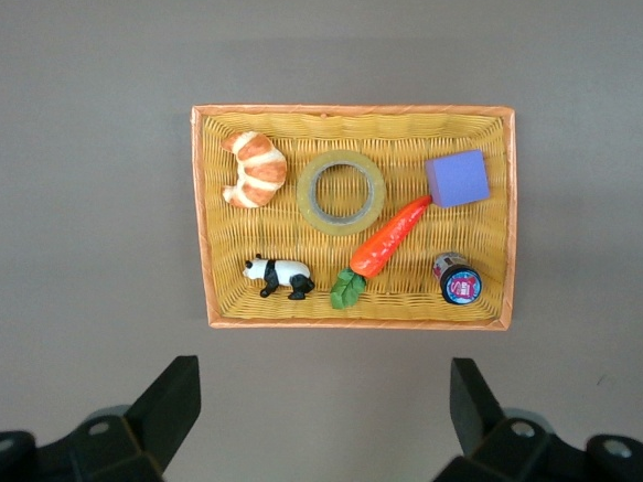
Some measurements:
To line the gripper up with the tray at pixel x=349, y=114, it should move 0.6cm right and 16.1cm up.
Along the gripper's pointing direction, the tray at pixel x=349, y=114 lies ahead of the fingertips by 37.1cm.
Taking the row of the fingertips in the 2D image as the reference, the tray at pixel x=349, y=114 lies above it.
